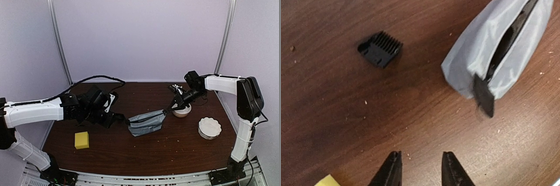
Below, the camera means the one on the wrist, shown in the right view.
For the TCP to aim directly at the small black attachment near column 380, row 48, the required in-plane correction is 60 millimetres to the left and 8 millimetres up.
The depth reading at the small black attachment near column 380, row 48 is 252 millimetres.
